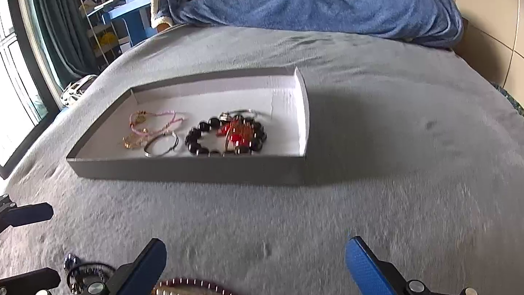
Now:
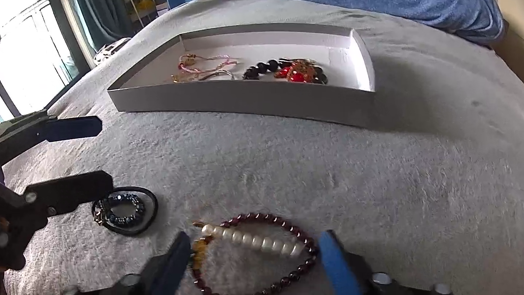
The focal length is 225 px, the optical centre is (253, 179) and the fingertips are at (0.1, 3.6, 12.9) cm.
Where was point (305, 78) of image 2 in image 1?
[244, 137]
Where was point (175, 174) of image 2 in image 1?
[130, 249]
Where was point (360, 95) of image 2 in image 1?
[291, 159]
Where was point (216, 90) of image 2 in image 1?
[160, 166]
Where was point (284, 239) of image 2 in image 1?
out of view
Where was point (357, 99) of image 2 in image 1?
[289, 163]
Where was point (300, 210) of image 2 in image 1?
[235, 281]
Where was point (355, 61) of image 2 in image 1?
[298, 105]
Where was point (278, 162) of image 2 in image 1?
[216, 235]
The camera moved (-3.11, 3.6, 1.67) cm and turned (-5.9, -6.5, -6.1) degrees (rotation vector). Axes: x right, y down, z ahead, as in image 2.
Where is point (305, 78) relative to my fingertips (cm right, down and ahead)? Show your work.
Same point in image 1: (244, 137)
Lens distortion: too large to triangulate
Estimated depth ≈ 20.5 cm
Right of the camera ≈ 5.2 cm
Down from the camera ≈ -10.1 cm
From the fingertips = (right, down, depth) - fingertips = (5.2, -10.1, 20.5) - (0.1, 3.6, 12.9) = (5.1, -13.7, 7.6) cm
Between the fingers? no
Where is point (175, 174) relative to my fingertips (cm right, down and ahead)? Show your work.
Same point in image 1: (130, 249)
Lens distortion: too large to triangulate
Estimated depth ≈ 16.7 cm
Right of the camera ≈ -6.1 cm
Down from the camera ≈ -0.4 cm
From the fingertips = (right, down, depth) - fingertips = (-6.1, -0.4, 16.7) - (0.1, 3.6, 12.9) = (-6.2, -4.0, 3.8) cm
Between the fingers? no
